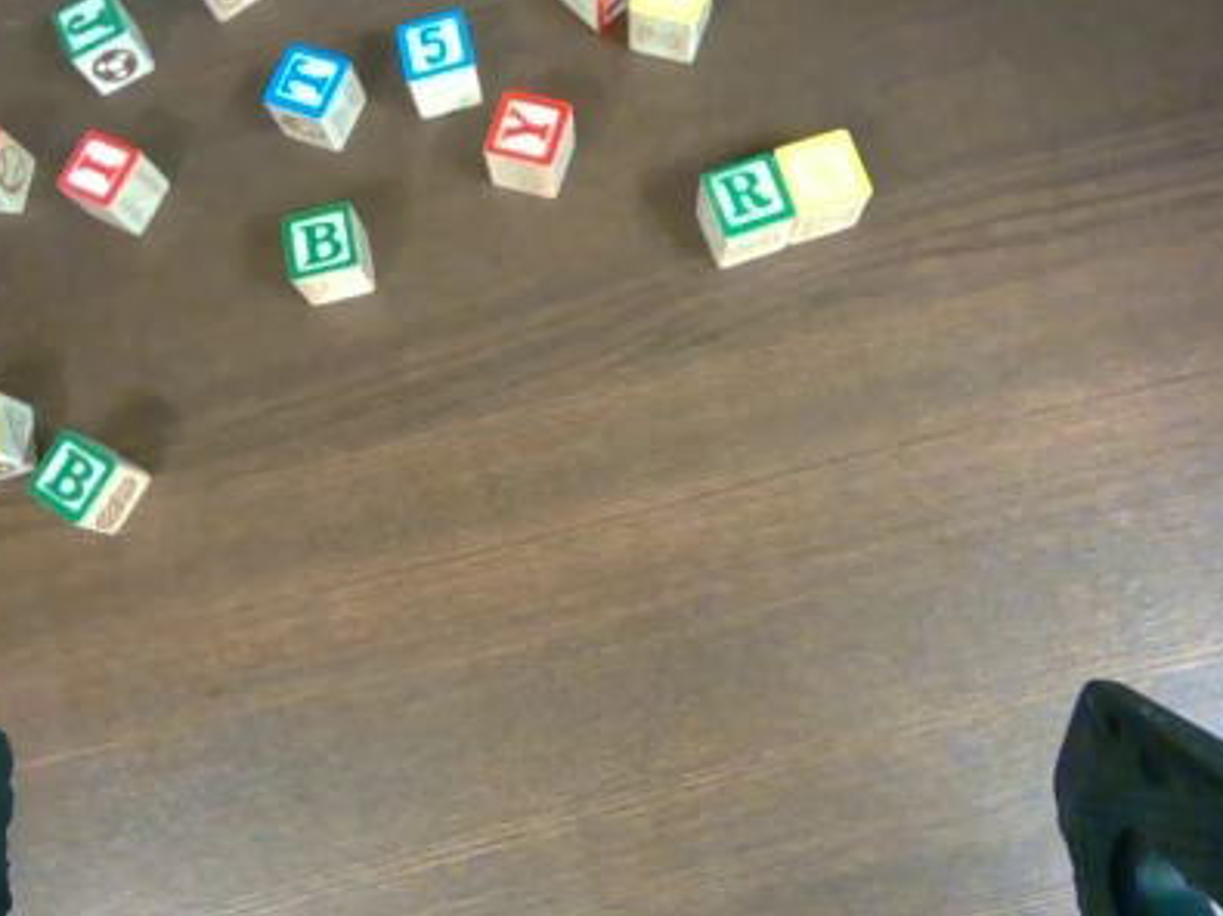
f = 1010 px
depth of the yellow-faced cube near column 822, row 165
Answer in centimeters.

39.8 cm.

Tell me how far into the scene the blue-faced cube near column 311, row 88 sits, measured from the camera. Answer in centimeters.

43.7 cm.

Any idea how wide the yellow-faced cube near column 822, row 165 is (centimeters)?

3.0 cm.

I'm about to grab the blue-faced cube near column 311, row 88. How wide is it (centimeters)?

4.0 cm.

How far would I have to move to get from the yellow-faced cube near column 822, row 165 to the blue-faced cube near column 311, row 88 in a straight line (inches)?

8.6 in.

